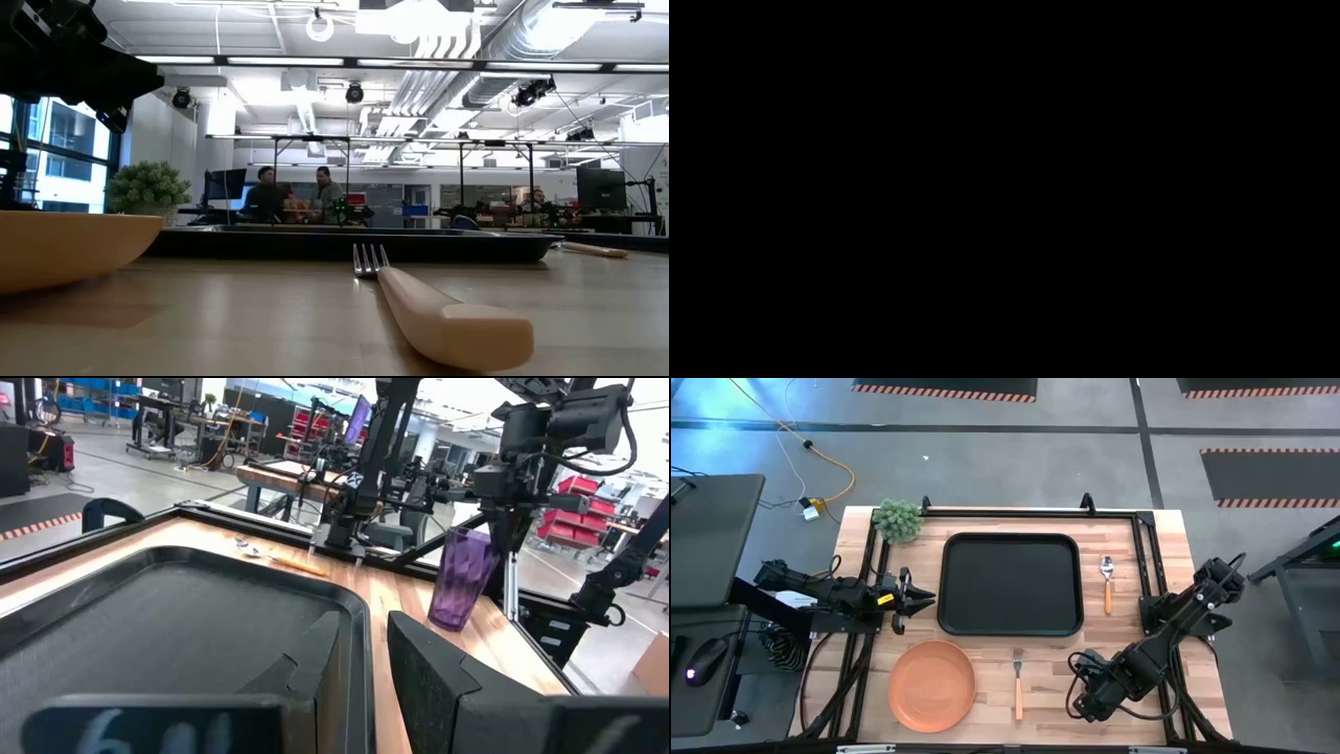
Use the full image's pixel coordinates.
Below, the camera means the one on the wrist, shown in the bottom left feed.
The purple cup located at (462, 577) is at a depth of 0.52 m.
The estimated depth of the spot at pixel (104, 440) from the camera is 5.27 m.
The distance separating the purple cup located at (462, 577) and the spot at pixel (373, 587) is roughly 0.18 m.
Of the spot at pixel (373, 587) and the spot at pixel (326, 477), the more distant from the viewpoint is the spot at pixel (326, 477).
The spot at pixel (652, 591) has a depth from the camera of 3.93 m.
